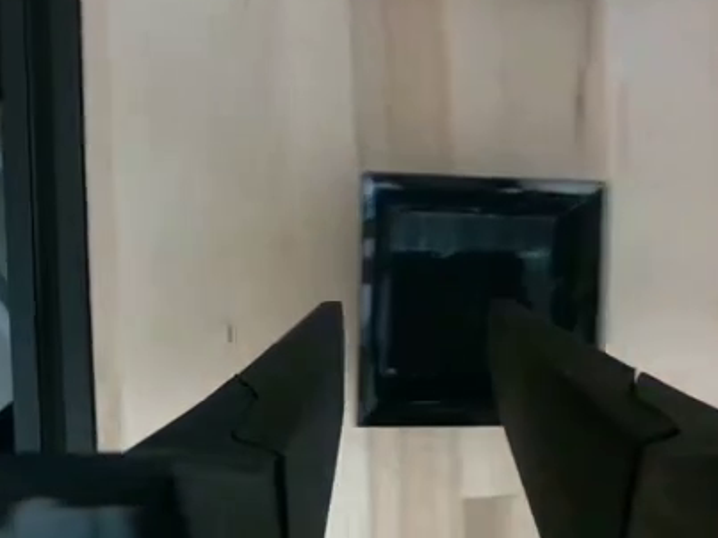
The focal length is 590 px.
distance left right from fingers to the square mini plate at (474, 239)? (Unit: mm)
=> Something like 14 mm right.
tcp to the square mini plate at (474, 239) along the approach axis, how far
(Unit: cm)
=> Approximately 3.9 cm.
